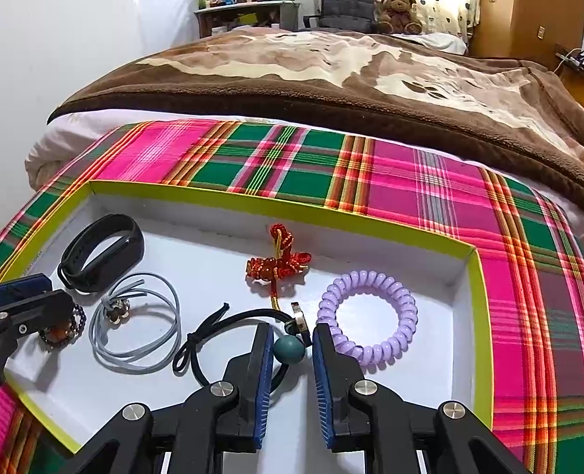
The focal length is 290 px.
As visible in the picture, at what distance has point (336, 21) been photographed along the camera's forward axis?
177.4 cm

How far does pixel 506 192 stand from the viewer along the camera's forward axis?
21.9 cm

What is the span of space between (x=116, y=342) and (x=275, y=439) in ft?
0.32

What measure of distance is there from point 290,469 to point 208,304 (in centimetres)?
9.4

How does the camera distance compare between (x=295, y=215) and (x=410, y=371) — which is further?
(x=295, y=215)

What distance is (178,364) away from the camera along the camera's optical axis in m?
0.12

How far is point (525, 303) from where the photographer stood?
0.464 feet

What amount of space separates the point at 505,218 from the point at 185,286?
24.6cm

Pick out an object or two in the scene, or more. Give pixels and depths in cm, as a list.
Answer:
- teal bead (289, 350): 11.9 cm

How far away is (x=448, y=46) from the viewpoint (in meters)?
1.54

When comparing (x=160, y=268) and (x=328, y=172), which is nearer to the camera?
(x=160, y=268)

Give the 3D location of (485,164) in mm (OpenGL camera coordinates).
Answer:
(272, 108, -336)

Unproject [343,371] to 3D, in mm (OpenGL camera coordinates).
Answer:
(16, -41, -82)

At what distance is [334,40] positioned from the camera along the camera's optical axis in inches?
42.77

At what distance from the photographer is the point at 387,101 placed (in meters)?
0.47

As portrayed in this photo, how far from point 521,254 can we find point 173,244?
25.2 cm

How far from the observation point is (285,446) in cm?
9.9
